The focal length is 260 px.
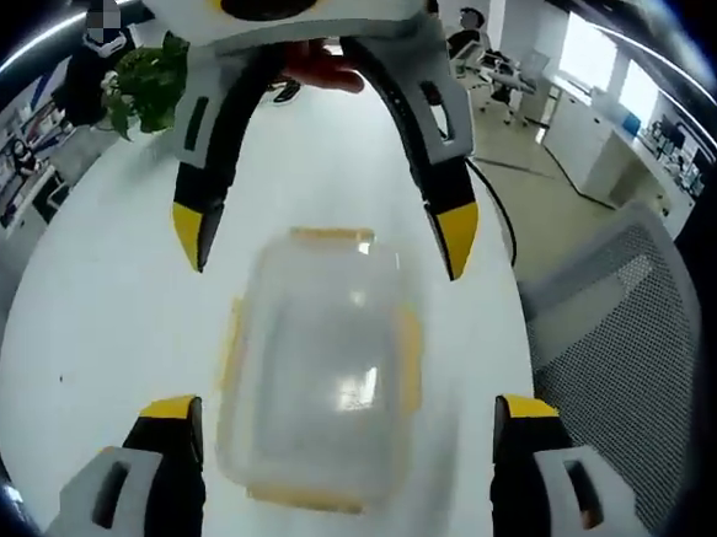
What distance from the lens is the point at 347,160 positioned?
0.362 m

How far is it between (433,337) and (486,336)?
0.176ft

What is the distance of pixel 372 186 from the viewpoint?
327 millimetres

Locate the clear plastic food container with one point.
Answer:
[322,371]

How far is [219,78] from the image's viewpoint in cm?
6.8

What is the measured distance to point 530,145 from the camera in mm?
2109

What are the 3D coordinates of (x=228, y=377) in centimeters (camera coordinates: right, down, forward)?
(-11.4, 9.5, 19.3)

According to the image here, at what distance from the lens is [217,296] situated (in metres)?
0.237

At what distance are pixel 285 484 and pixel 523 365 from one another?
0.233m

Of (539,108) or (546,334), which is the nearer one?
(546,334)

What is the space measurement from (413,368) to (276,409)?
119mm

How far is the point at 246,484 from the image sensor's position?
0.140m

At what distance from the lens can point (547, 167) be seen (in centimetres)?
189.9

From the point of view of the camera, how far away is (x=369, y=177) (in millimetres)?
338

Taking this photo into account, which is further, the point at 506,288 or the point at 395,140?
the point at 395,140

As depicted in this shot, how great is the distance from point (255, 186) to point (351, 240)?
0.169 meters

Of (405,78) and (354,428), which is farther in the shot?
(354,428)

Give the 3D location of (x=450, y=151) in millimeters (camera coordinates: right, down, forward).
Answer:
(37, -48, 94)
